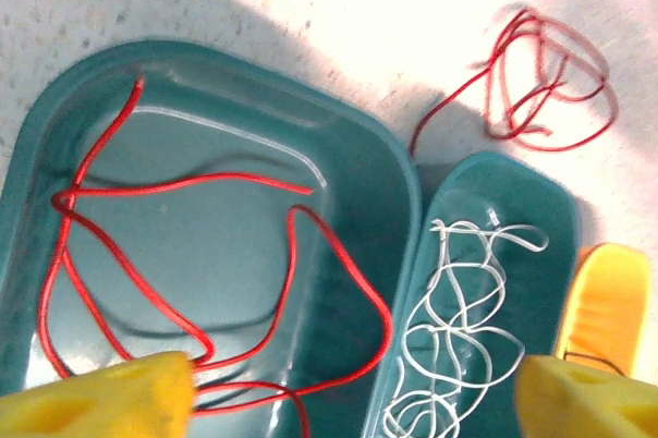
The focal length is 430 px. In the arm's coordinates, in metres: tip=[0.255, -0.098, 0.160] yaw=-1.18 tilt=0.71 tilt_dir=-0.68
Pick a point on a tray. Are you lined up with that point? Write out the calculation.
Tray: at (209, 243)
Spot straight below the gripper: (179, 253)
Gap right in the picture ≈ 0.015 m
Gap up in the picture ≈ 0.003 m
Picture right, in the arm's axes = (cos(yaw), sin(yaw)) = (cos(-1.18), sin(-1.18)) = (0.381, -0.925)
Picture up, in the arm's axes = (-sin(yaw), cos(yaw)) = (0.925, 0.381)
Move = gap right * picture right + gap up * picture up = 0.015 * (0.381, -0.925) + 0.003 * (0.925, 0.381) = (0.008, -0.013) m
Target = tip + move = (0.255, -0.098) + (0.008, -0.013) = (0.263, -0.111) m
Length of the move = sqrt(0.008^2 + (-0.013)^2) = 0.015 m
Lined up (within 0.02 m)? 0.015 < 0.02, so yes
